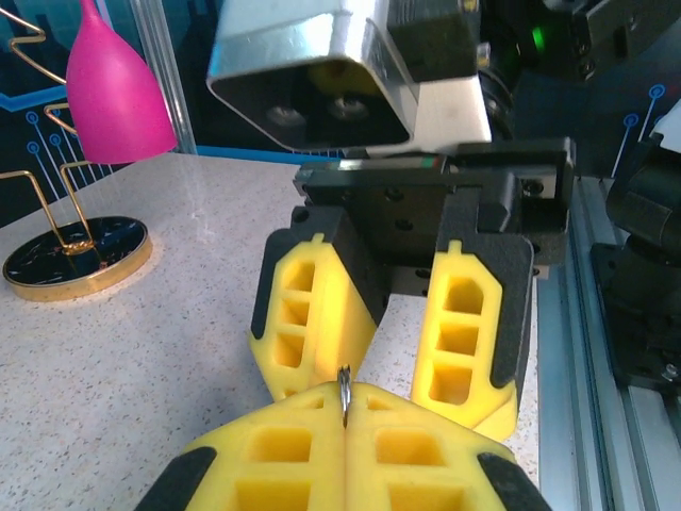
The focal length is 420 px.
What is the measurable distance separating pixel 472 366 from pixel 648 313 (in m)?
0.338

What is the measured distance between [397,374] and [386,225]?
21.8 cm

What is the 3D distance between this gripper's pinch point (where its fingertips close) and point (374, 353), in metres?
0.267

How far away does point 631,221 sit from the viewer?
323 mm

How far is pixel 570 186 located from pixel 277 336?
0.101 m

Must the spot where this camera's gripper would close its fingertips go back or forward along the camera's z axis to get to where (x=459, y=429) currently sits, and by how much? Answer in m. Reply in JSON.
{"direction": "back", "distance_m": 0.022}

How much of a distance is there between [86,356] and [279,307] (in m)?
0.322

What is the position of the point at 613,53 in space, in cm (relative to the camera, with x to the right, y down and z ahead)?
(11.8, -8.7, 17.7)

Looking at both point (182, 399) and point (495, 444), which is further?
point (182, 399)

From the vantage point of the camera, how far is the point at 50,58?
61.4 cm

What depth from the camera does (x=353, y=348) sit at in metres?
0.147

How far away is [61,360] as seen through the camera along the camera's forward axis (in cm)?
36.5

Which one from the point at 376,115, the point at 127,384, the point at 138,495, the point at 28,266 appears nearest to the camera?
the point at 376,115

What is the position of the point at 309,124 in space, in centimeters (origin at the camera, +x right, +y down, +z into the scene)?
(-0.8, -3.3, 10.4)

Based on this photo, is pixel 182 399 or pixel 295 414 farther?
pixel 182 399

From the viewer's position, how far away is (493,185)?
119mm

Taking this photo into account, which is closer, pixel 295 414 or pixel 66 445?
pixel 295 414

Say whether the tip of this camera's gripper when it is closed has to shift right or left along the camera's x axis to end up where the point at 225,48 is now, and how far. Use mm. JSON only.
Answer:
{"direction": "left", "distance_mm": 27}

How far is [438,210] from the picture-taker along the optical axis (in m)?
0.134

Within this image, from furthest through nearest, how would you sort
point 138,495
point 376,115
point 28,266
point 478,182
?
point 28,266
point 138,495
point 478,182
point 376,115

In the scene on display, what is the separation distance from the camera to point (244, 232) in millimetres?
538

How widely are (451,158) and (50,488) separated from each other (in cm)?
32.3

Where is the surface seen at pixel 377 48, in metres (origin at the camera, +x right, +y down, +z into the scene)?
(0.007, -0.041, 0.082)

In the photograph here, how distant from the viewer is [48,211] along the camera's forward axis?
45.8cm

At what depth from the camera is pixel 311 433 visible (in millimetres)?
71

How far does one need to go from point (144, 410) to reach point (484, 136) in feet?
1.028

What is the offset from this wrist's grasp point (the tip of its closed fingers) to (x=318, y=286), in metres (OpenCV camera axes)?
(-0.008, -0.024, 0.036)
